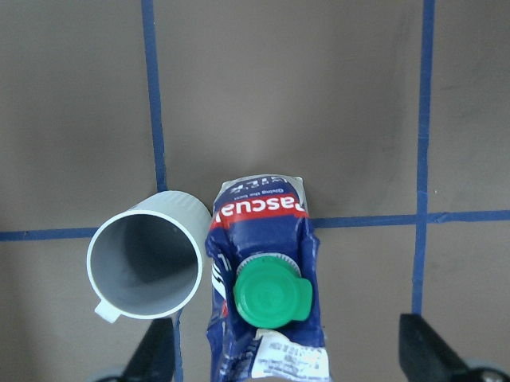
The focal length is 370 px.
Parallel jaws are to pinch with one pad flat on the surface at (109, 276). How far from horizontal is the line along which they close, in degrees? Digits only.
3
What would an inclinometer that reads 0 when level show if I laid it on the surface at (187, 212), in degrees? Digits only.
87
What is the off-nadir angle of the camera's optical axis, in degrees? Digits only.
11
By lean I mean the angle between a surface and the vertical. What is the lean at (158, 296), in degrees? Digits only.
1
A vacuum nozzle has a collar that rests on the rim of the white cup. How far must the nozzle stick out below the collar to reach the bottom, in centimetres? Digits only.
9.6
